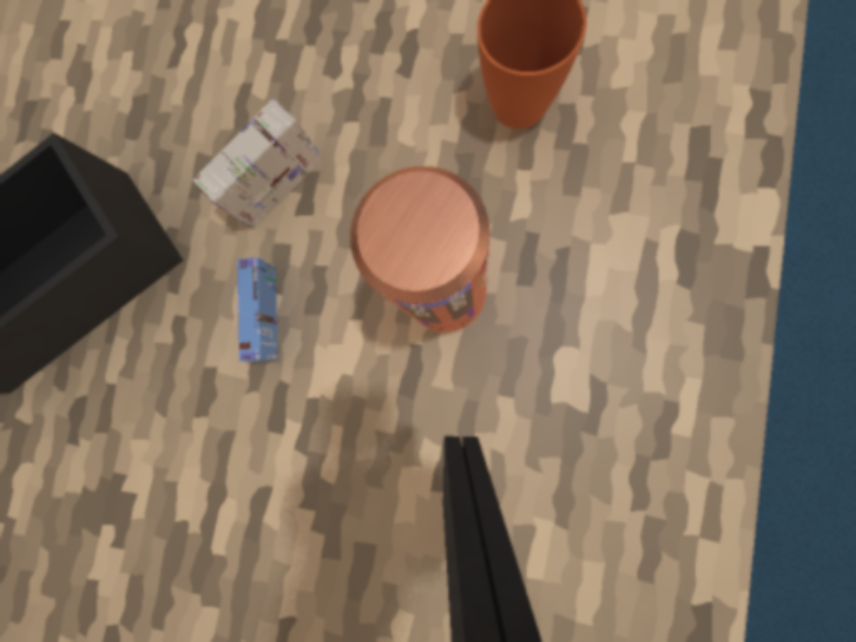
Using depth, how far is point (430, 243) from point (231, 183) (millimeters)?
171

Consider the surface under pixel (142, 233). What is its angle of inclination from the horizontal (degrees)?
90

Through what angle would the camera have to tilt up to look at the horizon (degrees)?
81

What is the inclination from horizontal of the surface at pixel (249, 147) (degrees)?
1

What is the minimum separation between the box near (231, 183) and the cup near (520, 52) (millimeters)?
115

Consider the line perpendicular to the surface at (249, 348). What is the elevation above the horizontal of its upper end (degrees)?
89

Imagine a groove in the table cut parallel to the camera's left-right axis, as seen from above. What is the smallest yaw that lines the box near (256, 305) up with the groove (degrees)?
86

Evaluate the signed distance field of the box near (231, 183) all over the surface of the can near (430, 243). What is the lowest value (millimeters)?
106

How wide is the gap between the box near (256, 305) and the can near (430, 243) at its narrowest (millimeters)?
92

